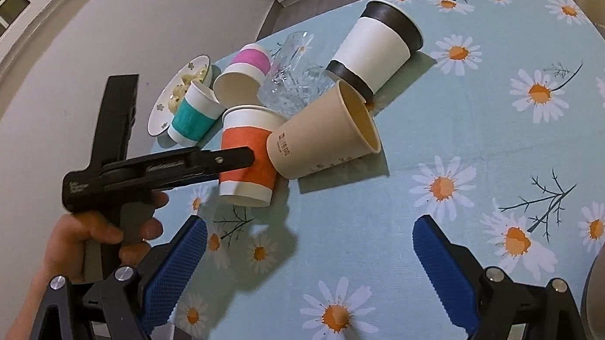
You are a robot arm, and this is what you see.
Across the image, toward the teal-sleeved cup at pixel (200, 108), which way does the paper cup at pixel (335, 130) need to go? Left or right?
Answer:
left
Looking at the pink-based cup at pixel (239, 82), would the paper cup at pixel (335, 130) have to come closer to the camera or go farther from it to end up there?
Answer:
farther
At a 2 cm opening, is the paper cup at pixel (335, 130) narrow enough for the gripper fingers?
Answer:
no
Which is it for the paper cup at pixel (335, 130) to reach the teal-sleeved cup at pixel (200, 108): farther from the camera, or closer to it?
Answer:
farther
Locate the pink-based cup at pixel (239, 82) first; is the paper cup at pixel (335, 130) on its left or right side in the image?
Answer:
right
